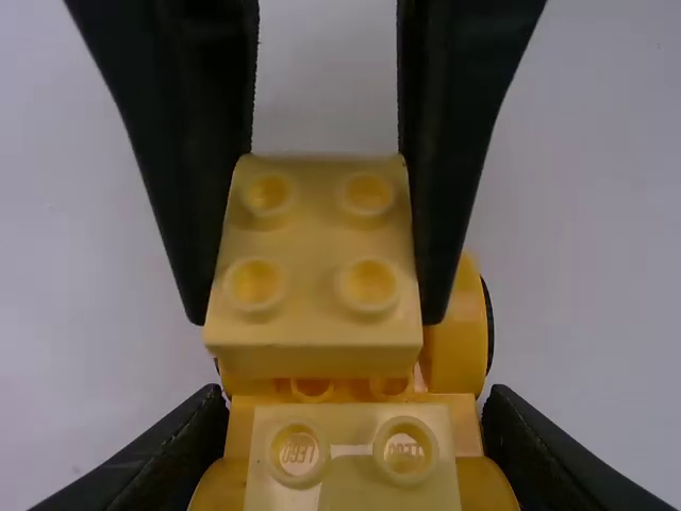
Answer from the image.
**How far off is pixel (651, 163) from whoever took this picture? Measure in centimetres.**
about 14.8 cm

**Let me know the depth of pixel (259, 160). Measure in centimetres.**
about 7.6 cm

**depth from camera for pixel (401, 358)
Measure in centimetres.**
about 6.4 cm

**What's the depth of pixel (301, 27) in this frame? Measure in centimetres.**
about 20.2 cm

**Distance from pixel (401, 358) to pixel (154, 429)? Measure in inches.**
about 1.7 in

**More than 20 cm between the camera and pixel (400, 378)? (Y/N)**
N

